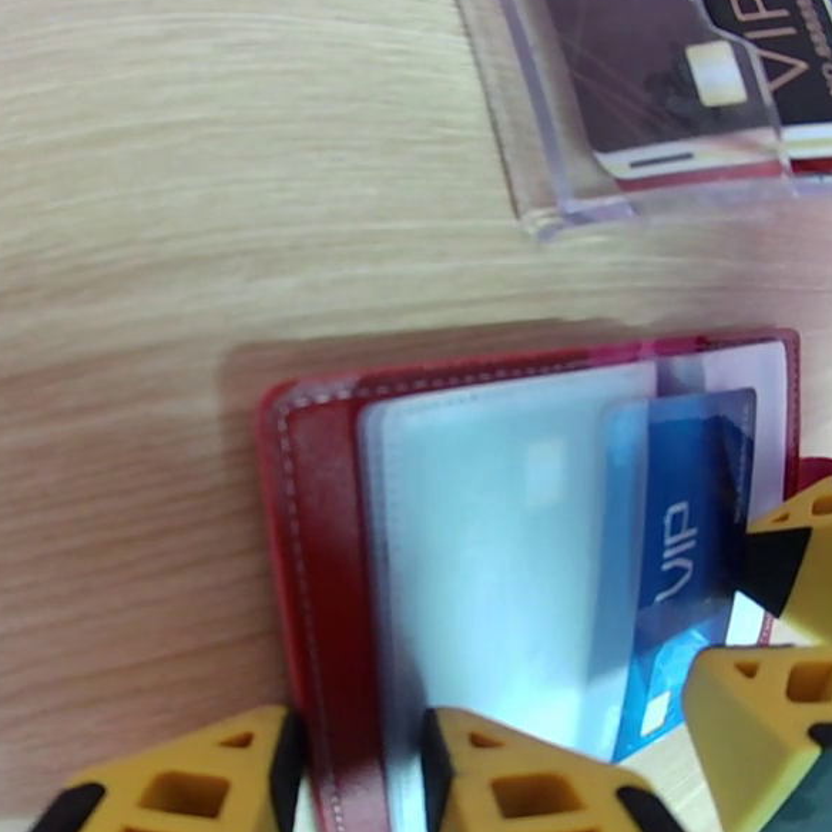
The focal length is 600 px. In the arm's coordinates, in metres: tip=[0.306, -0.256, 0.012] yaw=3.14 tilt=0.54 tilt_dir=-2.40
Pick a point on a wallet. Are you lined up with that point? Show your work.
Wallet: pixel (411, 475)
Going straight down, the gripper lands at: (364, 727)
Error right in the picture ≈ 0.004 m
Error up in the picture ≈ 0.043 m
Picture right, in the arm's axes = (cos(yaw), sin(yaw)) = (cos(3.14), sin(3.14)) = (-1.000, 0.002)
Picture up, in the arm's axes = (-sin(yaw), cos(yaw)) = (-0.002, -1.000)
Move = error right * picture right + error up * picture up = 0.004 * (-1.000, 0.002) + 0.043 * (-0.002, -1.000) = (-0.004, -0.043) m
New position = tip + move = (0.306, -0.256) + (-0.004, -0.043) = (0.302, -0.299) m
Length of the move = sqrt((-0.004)^2 + (-0.043)^2) = 0.043 m
Lined up (within 0.02 m)? 0.043 >= 0.02, so no
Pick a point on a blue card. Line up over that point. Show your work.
Blue card: pixel (688, 460)
Going straight down, the gripper lands at: (364, 727)
Error right in the picture ≈ 0.068 m
Error up in the picture ≈ 0.040 m
Picture right, in the arm's axes = (cos(yaw), sin(yaw)) = (cos(3.14), sin(3.14)) = (-1.000, 0.002)
Picture up, in the arm's axes = (-sin(yaw), cos(yaw)) = (-0.002, -1.000)
Move = error right * picture right + error up * picture up = 0.068 * (-1.000, 0.002) + 0.040 * (-0.002, -1.000) = (-0.068, -0.040) m
New position = tip + move = (0.306, -0.256) + (-0.068, -0.040) = (0.238, -0.296) m
Length of the move = sqrt((-0.068)^2 + (-0.040)^2) = 0.079 m
Lined up before moving (within 0.02 m)? 0.079 >= 0.02, so no
